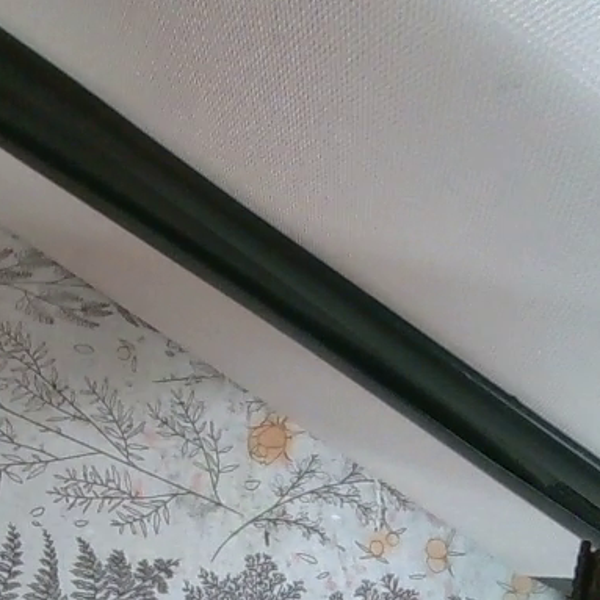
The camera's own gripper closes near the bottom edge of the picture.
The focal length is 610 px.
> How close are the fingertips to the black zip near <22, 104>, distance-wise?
13.3cm
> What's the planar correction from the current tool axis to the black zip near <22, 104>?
6.6cm left, 6.4cm up
